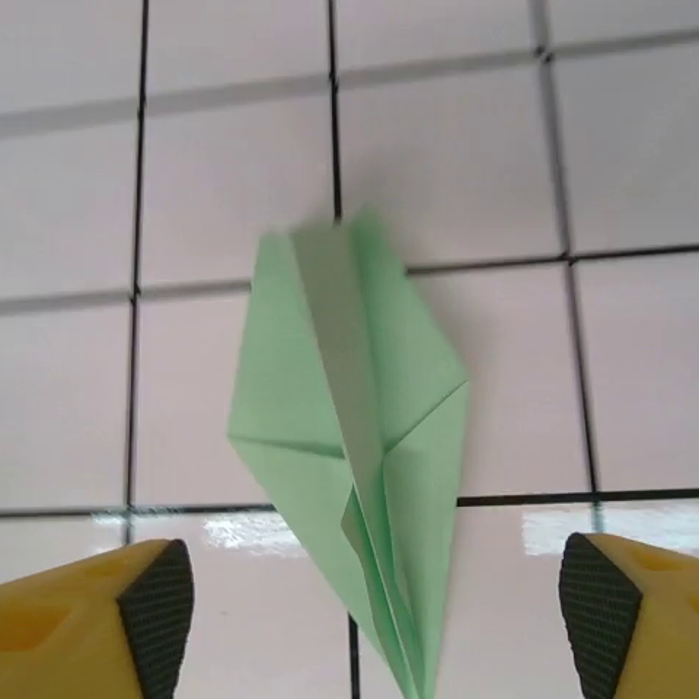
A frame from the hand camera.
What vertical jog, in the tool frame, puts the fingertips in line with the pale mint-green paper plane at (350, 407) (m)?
Go 0.046 meters down.
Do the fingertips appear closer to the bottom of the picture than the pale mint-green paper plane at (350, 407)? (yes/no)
Yes.
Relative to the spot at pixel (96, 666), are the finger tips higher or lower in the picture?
The finger tips are higher in the picture.
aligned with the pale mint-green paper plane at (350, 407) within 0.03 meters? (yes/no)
no
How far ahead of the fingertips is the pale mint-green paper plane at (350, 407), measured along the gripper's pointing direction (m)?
Something like 0.124 meters.
